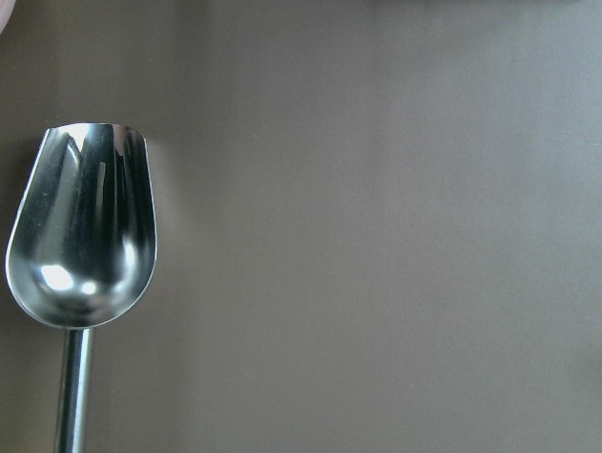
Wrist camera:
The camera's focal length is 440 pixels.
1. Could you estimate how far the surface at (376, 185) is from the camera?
Around 14 in.
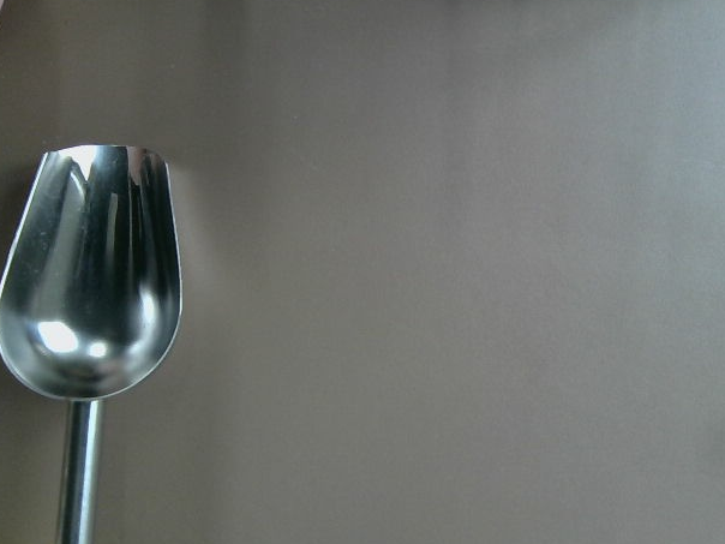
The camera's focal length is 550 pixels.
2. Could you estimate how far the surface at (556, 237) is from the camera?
Around 14 in.
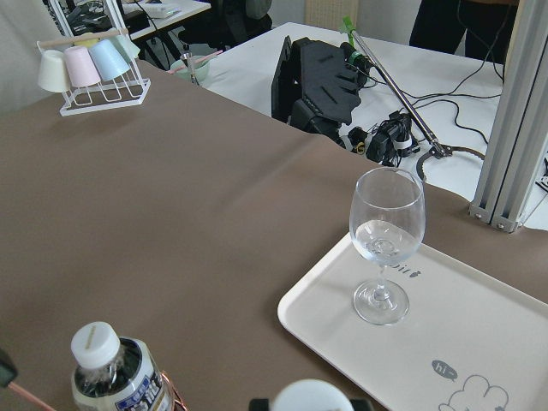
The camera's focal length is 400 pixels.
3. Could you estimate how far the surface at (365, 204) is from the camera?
Around 15 in.
